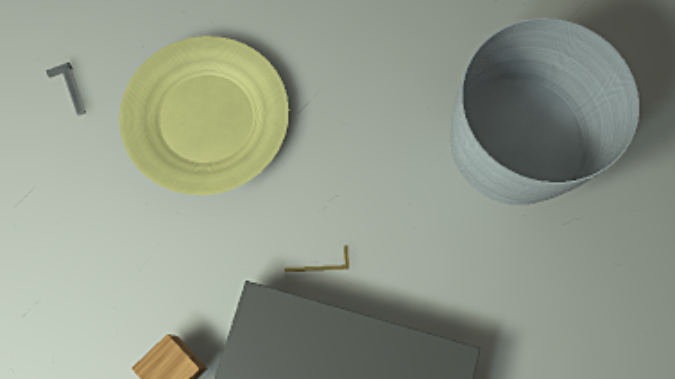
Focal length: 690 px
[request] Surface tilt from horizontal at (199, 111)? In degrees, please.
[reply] 0
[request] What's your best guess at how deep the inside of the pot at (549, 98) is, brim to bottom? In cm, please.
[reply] 9.5
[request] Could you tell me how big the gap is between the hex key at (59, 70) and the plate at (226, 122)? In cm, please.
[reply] 3.7
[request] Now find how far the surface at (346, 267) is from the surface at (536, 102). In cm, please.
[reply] 22.5
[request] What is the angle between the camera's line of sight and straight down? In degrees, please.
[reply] 15
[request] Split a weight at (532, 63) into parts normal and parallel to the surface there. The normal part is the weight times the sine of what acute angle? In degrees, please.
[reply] 6
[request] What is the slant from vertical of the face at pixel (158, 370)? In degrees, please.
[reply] 90
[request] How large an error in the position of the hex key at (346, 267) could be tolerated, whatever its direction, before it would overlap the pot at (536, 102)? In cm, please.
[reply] 11.7
